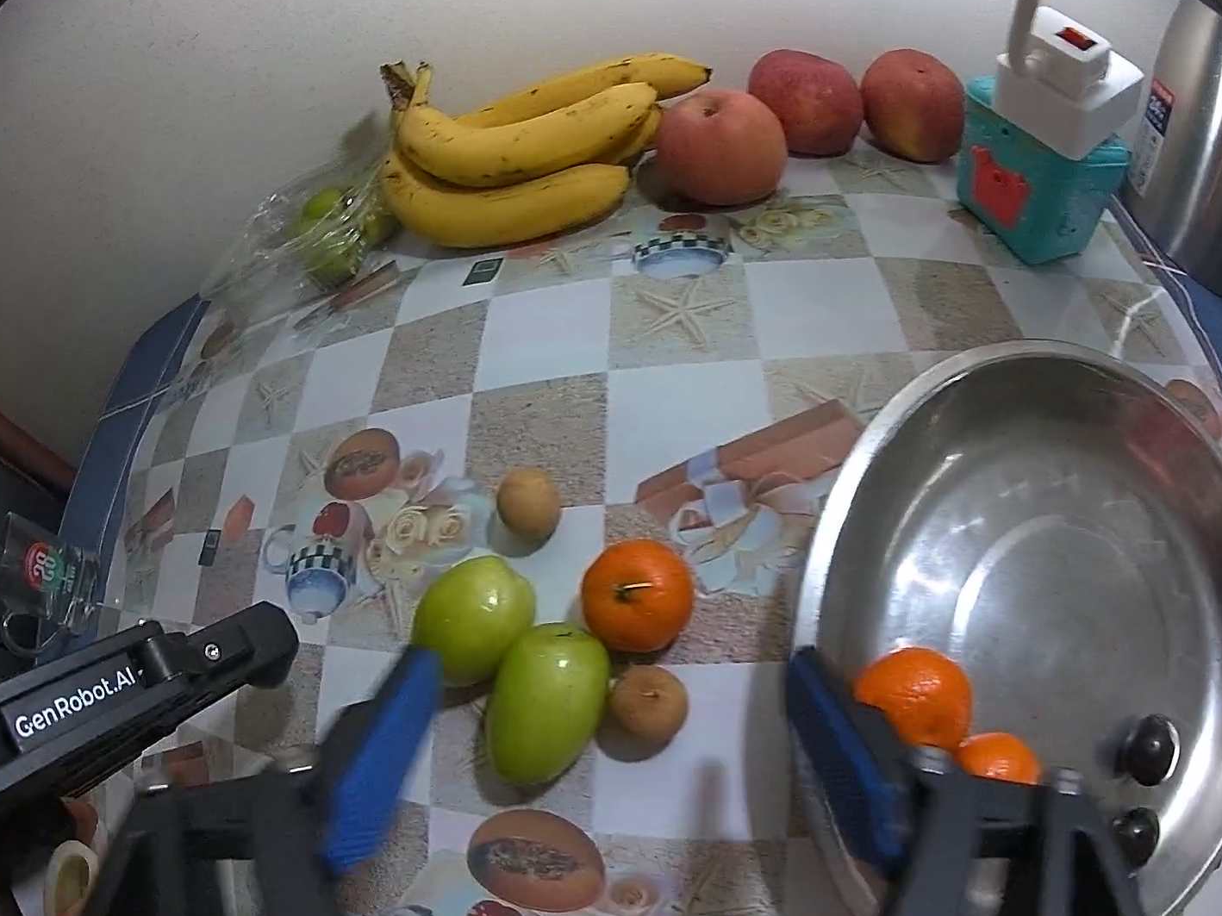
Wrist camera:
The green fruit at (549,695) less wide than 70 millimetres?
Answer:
Yes
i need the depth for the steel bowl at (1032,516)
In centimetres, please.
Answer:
15.6
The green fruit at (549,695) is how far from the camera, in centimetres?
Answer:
15.2
